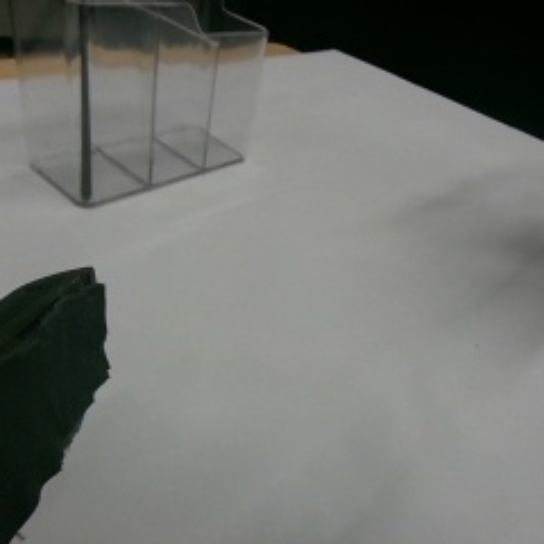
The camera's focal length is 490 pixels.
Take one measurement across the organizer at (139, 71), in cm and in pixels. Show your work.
Real size ≈ 13.1 cm
Edge pixels: (23, 103), (255, 103)
Size in pixels = 255 - 23 = 232 px
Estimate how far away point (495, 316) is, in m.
0.266
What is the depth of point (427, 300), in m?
0.263
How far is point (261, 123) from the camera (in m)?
0.401
